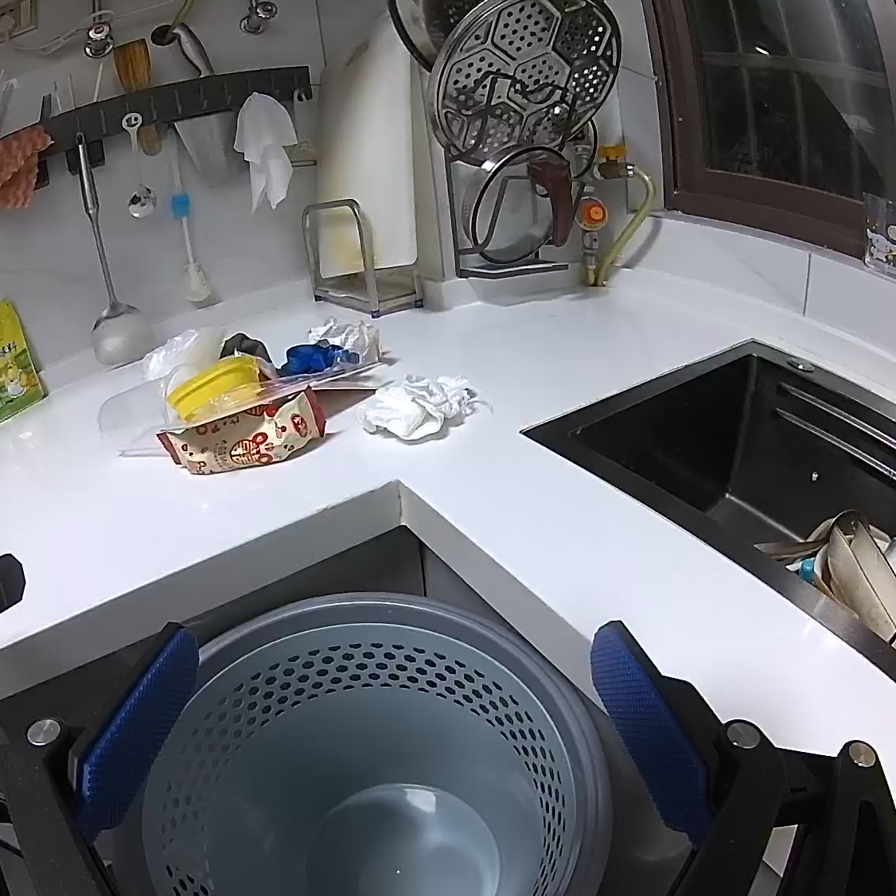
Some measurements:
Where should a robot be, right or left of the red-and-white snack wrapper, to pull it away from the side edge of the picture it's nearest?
Right.
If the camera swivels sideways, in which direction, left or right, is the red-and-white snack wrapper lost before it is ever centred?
Right.
